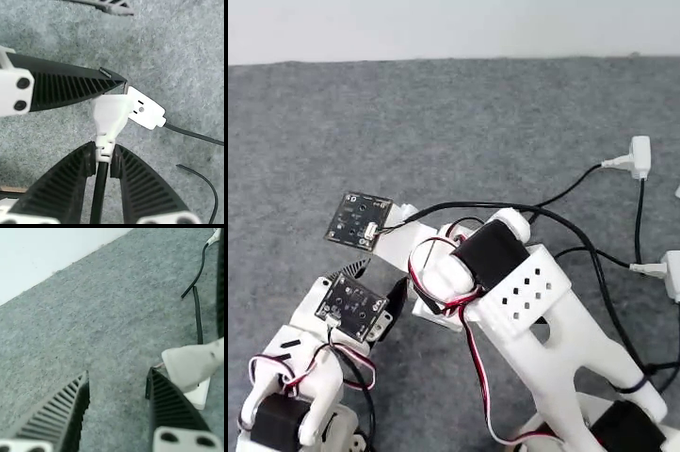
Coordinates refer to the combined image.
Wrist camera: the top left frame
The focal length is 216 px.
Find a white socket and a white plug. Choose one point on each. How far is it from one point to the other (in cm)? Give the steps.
White socket: at (147, 112), depth ~ 23.7 cm
White plug: at (110, 114), depth ~ 12.0 cm
Offset across the image ~ 3.5 cm
Depth offset = 23.7 - 12.0 = 11.7 cm
Straight-line distance = sqrt(offset across the image**2 + depth offset**2) = sqrt(3.5**2 + 11.7**2) = 12.2 cm
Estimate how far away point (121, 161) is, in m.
0.113
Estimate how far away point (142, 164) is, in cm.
10.8
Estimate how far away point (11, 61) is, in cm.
9.5
